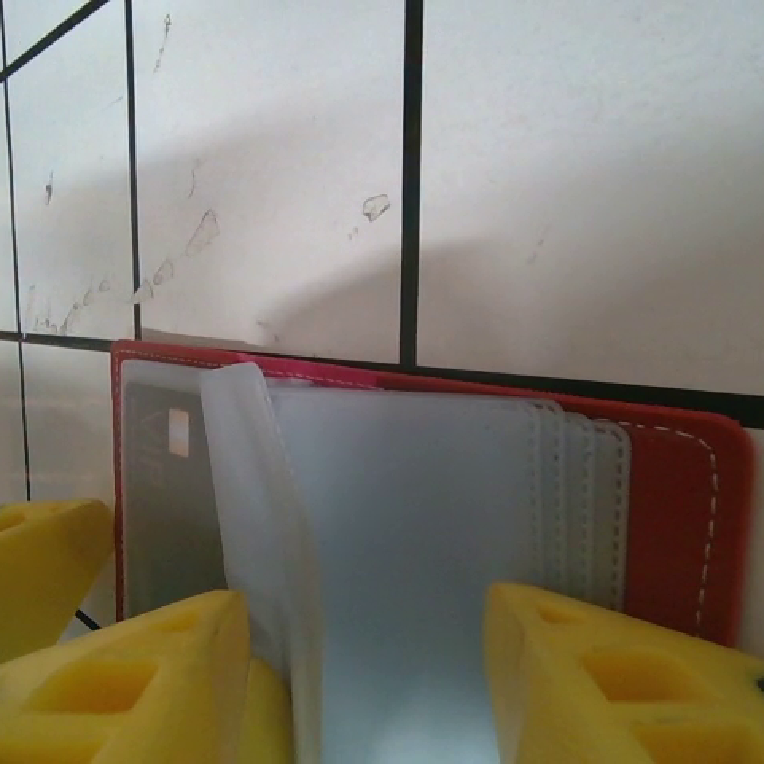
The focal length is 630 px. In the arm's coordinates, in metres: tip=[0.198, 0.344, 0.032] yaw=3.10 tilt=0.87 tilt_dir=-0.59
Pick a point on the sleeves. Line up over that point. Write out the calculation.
Sleeves: pixel (478, 495)
Spot straight below the gripper: (435, 590)
Offset right in the picture ~ 0.007 m
Offset up in the picture ~ 0.017 m
Picture right, in the arm's axes = (cos(yaw), sin(yaw)) = (cos(3.10), sin(3.10)) = (-0.999, 0.042)
Picture up, in the arm's axes = (-sin(yaw), cos(yaw)) = (-0.042, -0.999)
Move = offset right * picture right + offset up * picture up = 0.007 * (-0.999, 0.042) + 0.017 * (-0.042, -0.999) = (-0.008, -0.017) m
New position = tip + move = (0.198, 0.344) + (-0.008, -0.017) = (0.190, 0.327) m
Length of the move = sqrt((-0.008)**2 + (-0.017)**2) = 0.019 m
Already lined up (within 0.02 m)? 0.019 < 0.02, so yes
